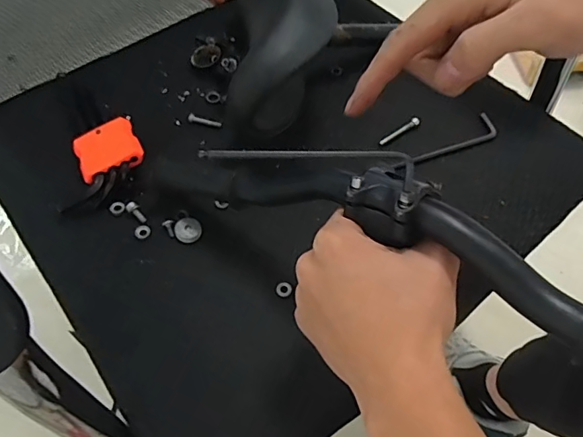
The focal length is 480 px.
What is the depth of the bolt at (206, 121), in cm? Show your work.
Edge pixels: (187, 116), (221, 127)
Actual size ≈ 3.4 cm
Apparent size = √((221 − 187)² + (127 − 116)²) = 36 px
Depth = focal length × actual size ÷ apparent size = 480 × 3.4 ÷ 36 = 45.3 cm
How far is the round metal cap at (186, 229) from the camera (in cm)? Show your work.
Edge pixels: (173, 230), (202, 230)
Actual size ≈ 2.4 cm
Apparent size = 202 − 173 = 29 px
Depth = focal length × actual size ÷ apparent size = 480 × 2.4 ÷ 29 = 39.7 cm
